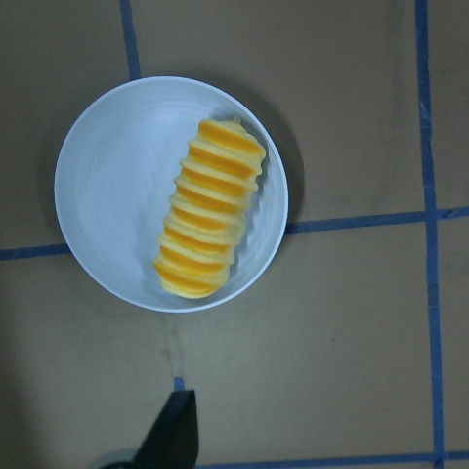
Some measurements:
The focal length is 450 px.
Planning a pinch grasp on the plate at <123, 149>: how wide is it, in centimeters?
19.8 cm
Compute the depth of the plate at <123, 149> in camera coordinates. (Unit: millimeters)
400 mm
